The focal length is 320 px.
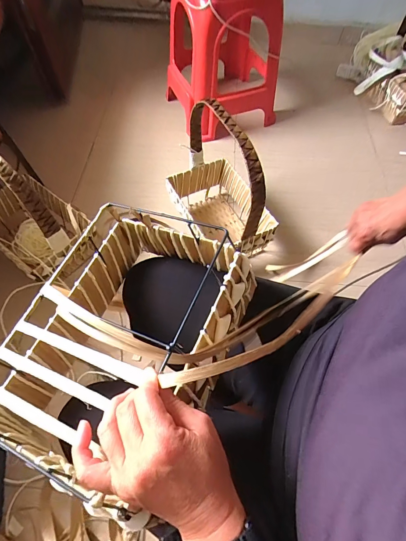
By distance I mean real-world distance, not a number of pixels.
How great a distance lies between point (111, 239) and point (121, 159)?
1.024 m

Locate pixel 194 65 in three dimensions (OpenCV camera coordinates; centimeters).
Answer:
(-3.2, -80.5, 123.6)

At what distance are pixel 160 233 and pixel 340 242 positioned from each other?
1.245ft

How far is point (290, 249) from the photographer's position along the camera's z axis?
1.102 m

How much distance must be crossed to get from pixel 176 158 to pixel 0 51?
0.911m

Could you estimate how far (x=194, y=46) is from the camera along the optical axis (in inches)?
47.25

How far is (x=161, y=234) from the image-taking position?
467 mm

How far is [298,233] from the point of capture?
3.807 feet

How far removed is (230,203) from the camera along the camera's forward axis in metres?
1.205

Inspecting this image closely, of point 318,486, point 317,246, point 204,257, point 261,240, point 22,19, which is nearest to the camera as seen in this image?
point 318,486

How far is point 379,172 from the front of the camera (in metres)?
1.394

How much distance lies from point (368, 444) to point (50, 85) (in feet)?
5.715

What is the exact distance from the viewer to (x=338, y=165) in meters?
1.355

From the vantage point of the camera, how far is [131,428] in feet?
0.806

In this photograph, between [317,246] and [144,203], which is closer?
[317,246]

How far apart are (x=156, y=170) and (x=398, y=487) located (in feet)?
4.282

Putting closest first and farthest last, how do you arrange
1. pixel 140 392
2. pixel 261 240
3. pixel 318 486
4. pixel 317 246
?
pixel 318 486 → pixel 140 392 → pixel 261 240 → pixel 317 246

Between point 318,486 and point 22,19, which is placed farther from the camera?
point 22,19

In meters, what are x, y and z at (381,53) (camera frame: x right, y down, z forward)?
(0.876, -1.065, 1.546)

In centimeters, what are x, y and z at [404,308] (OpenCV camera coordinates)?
(15.2, 2.9, 23.9)

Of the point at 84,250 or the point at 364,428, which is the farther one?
the point at 84,250

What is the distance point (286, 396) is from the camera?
1.310 ft

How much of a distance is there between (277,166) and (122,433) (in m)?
1.278
